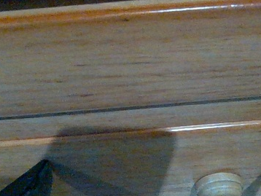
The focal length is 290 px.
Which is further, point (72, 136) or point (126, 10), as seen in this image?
point (72, 136)

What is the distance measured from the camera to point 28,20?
65mm

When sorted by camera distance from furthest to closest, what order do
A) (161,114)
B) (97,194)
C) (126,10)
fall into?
(97,194)
(161,114)
(126,10)

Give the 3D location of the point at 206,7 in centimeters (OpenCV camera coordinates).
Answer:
(1.7, -2.0, 6.4)

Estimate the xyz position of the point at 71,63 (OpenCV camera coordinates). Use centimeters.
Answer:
(-1.5, -0.9, 7.2)

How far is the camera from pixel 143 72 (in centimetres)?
7.6

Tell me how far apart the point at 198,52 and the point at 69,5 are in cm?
3.2

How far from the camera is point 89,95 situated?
80 millimetres

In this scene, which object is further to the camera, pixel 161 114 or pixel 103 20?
pixel 161 114

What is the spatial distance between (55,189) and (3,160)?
0.02 meters

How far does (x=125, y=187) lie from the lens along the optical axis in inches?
4.36

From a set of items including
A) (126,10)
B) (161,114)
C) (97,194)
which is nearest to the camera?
(126,10)

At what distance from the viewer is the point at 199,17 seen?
0.215ft

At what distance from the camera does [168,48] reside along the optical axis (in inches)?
2.81

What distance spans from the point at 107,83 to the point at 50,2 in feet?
0.08

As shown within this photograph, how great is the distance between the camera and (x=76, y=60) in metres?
0.07

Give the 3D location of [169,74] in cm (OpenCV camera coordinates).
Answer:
(1.0, -0.6, 7.7)

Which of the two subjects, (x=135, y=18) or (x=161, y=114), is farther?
(x=161, y=114)

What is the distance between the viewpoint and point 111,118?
87mm

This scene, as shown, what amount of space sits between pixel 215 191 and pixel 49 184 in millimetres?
58

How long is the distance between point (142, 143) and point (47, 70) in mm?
39

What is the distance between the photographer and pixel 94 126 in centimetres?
8.9

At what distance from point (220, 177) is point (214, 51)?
5.3cm
